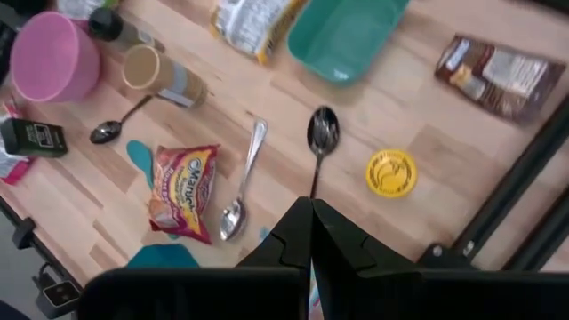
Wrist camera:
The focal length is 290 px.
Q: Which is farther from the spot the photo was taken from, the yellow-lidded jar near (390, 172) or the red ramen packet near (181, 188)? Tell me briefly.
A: The red ramen packet is the more distant one.
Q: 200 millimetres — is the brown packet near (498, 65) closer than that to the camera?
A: No.
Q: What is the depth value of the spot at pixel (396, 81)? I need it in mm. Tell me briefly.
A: That's 382 millimetres.
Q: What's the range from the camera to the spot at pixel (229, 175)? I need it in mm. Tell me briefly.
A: Looks like 440 millimetres.
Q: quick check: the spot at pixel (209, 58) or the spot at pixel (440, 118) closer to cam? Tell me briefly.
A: The spot at pixel (440, 118), I think.
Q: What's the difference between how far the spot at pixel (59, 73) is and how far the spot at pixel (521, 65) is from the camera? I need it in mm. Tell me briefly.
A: Approximately 182 millimetres.
